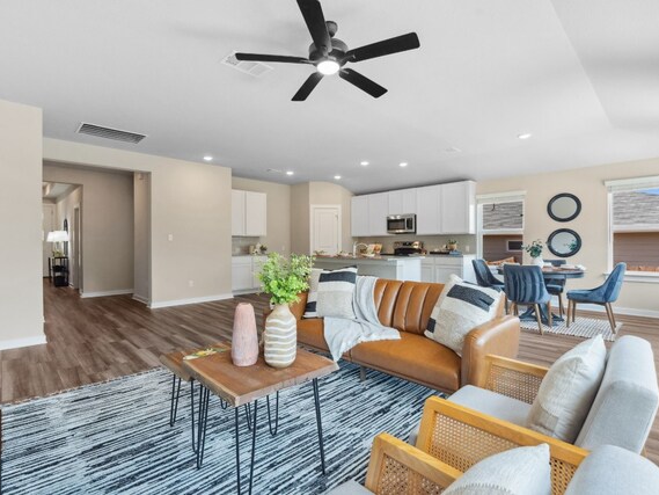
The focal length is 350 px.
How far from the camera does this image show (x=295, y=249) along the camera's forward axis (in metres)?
8.52

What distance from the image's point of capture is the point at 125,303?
6519 millimetres

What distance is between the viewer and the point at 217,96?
3.62 meters

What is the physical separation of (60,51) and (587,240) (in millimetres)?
7322

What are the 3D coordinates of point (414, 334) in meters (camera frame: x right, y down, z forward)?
(0.71, 0.73, 2.88)

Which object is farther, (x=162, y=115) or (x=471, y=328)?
(x=162, y=115)

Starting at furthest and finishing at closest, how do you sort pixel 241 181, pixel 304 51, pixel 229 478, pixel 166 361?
pixel 241 181, pixel 304 51, pixel 166 361, pixel 229 478

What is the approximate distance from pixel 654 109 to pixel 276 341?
4.67 meters

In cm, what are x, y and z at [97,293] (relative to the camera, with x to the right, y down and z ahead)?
(-486, 97, 732)

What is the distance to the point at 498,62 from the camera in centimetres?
287

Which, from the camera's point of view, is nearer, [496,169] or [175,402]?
[175,402]

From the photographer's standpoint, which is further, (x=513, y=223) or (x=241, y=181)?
(x=241, y=181)

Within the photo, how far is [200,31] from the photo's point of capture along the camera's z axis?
254 cm

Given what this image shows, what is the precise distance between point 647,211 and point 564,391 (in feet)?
19.8

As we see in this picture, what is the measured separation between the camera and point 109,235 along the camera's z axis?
7530 mm

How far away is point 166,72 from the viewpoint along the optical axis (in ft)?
10.2

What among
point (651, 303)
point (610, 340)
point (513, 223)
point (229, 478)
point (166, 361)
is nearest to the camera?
point (229, 478)

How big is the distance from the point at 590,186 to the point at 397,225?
3527 millimetres

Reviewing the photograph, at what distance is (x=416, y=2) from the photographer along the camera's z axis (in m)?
2.20

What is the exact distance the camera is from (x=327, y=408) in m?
2.44

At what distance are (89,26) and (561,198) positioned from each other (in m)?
6.83

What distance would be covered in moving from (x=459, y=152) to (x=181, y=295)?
18.0 ft

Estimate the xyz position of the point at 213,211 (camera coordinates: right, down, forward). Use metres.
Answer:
(-2.26, -0.70, 6.77)
